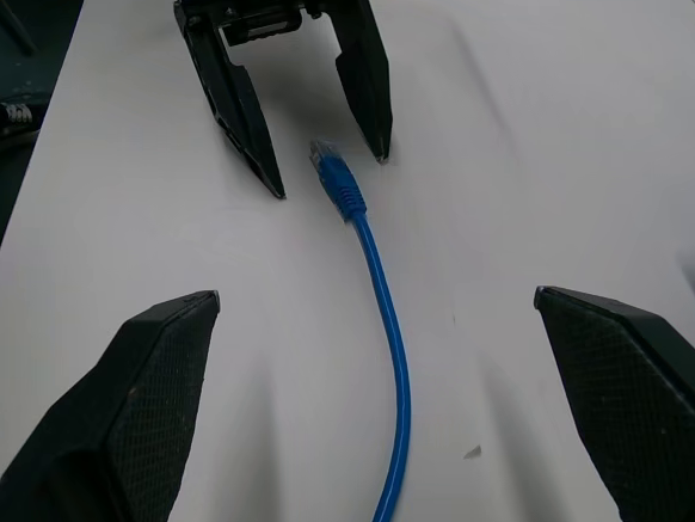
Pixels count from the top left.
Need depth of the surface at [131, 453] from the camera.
Estimated at 6 centimetres.
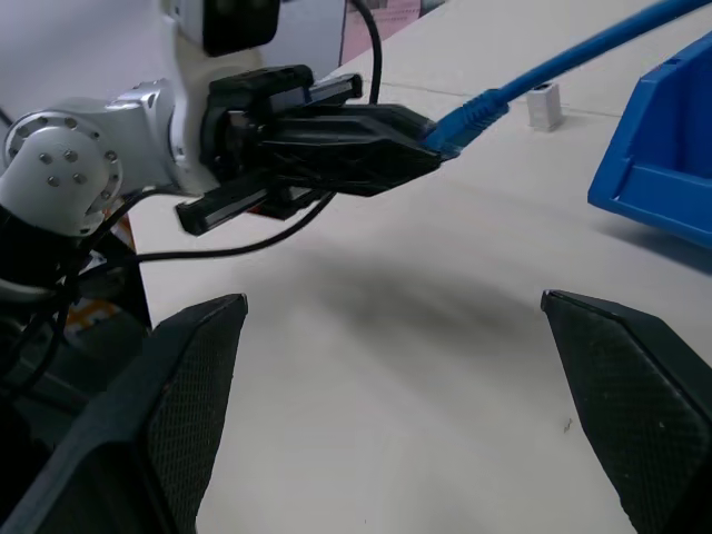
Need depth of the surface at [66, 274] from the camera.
Estimated at 26 centimetres.
